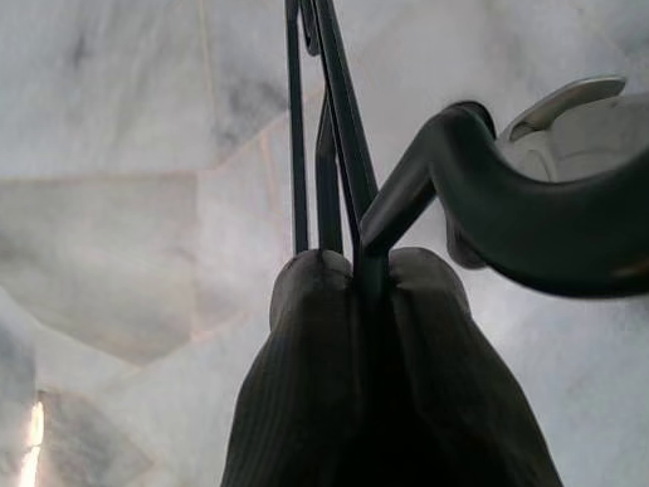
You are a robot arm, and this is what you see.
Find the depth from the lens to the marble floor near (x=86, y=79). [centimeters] 63.9 centimeters.
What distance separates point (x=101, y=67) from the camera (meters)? 0.632 meters.
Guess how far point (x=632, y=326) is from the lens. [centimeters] 62.1 centimeters.
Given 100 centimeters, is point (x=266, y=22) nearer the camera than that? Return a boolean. True
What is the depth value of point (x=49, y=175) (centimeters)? 67.5 centimeters.
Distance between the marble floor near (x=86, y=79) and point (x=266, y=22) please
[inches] 9.6 inches.
